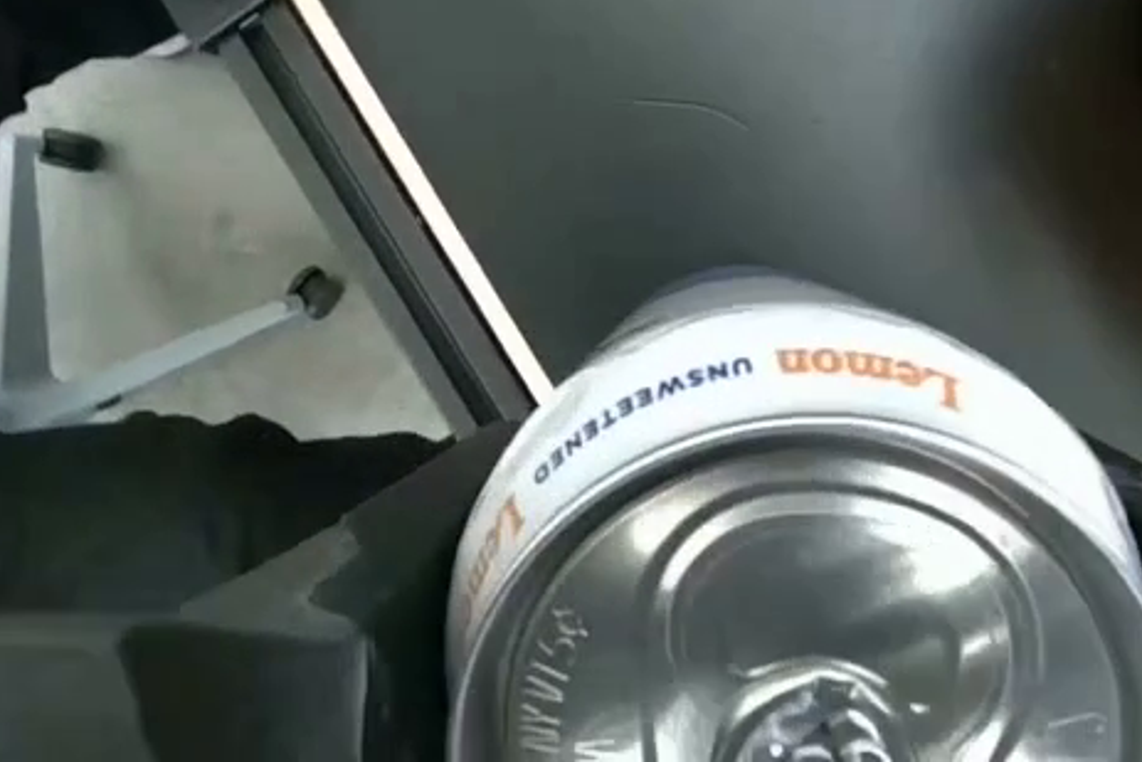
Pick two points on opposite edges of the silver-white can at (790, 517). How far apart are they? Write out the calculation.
Real span ≈ 5.8 cm
Edges: (469, 517), (1125, 517)
Apparent span = 1125 - 469 = 656 px
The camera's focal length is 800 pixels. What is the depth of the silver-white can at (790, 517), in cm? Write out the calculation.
Depth = focal length × real span / apparent span = 800 × 5.8 / 656 = 7.1 cm
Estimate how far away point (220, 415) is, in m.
1.129
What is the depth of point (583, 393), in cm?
7.6
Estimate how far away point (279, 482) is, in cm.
54.1
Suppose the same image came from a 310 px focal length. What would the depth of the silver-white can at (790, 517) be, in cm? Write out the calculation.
Depth = focal length × real span / apparent span = 310 × 5.8 / 656 = 2.7 cm
